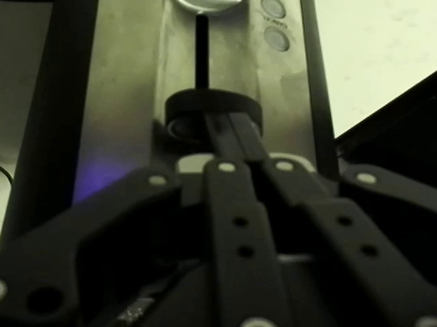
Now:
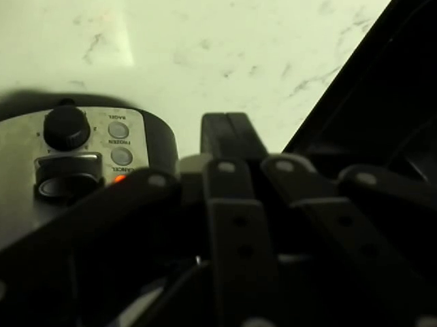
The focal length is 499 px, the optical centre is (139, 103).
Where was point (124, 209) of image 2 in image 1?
on the gripper
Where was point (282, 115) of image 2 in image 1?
[432, 45]
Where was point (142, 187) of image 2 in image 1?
on the gripper
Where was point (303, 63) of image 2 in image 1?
out of view
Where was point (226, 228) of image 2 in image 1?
on the gripper
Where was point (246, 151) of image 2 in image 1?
on the gripper
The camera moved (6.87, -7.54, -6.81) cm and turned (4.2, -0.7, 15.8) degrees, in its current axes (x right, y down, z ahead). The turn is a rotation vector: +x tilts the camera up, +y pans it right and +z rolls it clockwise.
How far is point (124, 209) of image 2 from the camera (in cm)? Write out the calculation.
In image 1: it moves with the camera, so can't triangulate
Depth by eye ≈ 11.1 cm
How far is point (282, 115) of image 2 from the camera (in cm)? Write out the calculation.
In image 1: (432, 45)
Lens distortion: small
Without the rotation = (432, 45) rotated by (-4.2, 0.7, -15.8) degrees = (415, 3)
Shift in x = 415 - 282 = 133 px
Pixels from centre = 415 - 139 = 276 px
Depth = (focal length × move right - pixels from centre × move ahead) / shift = (499 × 6.87 - 276 × (-6.81)) / 133 = (3428.13 - (-1879.56)) / 133 = 5307.69 / 133 = 39.9 cm
